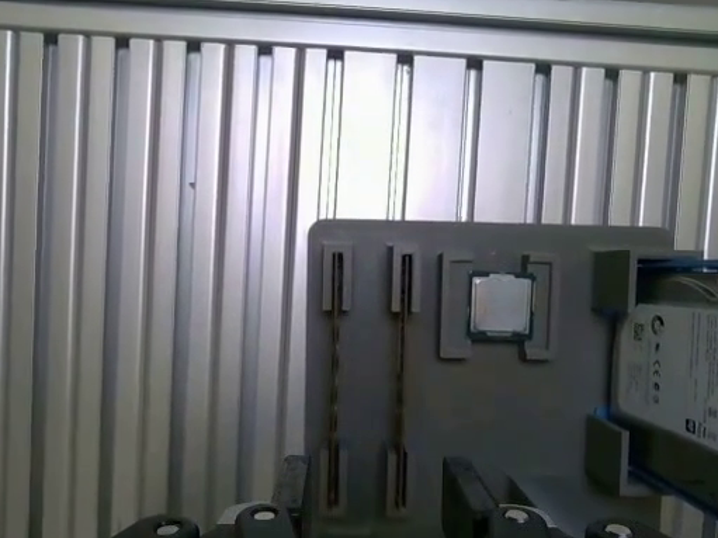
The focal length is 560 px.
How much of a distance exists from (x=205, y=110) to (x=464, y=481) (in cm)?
24.9

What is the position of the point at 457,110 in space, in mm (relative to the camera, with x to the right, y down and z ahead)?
(54, -88, 315)

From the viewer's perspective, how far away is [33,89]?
302mm

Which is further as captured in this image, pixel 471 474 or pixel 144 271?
pixel 144 271

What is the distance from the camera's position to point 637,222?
31.9 centimetres

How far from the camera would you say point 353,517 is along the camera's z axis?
30.6 centimetres

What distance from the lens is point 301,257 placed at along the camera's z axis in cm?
30.8

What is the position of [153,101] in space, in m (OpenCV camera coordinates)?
(-0.113, -0.092, 0.305)

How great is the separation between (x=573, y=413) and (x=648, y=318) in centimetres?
7.1

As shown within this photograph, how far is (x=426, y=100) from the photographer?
314 millimetres

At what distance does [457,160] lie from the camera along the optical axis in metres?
0.314

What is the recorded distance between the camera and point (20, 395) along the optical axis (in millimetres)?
300

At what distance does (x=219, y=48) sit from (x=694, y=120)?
0.268 m

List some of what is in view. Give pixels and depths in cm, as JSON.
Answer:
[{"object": "ram", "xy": [399, 378], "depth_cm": 30.4}, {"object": "grey tray", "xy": [479, 420], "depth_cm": 30.9}, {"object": "square processor chip", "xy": [502, 305], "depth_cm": 29.8}, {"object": "hard drive", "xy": [708, 378], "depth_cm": 23.4}]

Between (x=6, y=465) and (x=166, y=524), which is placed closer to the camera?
(x=166, y=524)

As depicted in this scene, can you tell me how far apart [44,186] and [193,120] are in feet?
0.297

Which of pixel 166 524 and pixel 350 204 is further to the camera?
pixel 350 204

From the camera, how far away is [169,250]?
0.305m
